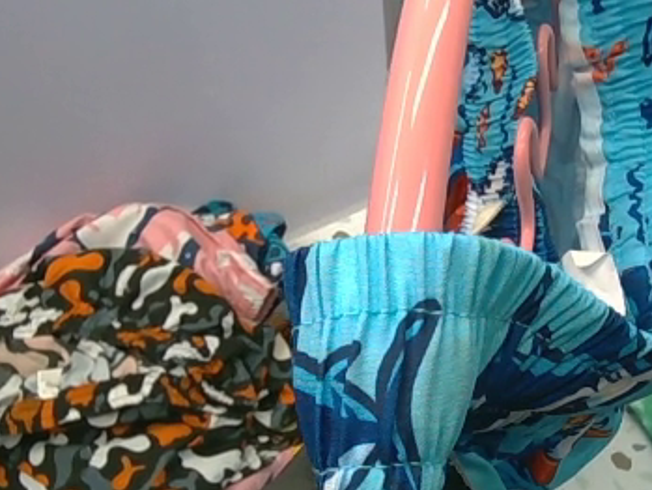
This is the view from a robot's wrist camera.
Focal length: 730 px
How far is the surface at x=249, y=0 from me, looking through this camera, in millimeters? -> 681 mm
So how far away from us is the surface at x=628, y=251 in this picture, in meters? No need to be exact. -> 0.22 m
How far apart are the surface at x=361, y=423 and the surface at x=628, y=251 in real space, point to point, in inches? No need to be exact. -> 6 in
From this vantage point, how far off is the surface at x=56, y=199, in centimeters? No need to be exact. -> 73 cm
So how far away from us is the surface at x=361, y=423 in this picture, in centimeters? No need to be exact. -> 9 cm
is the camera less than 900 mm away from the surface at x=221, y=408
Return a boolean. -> true
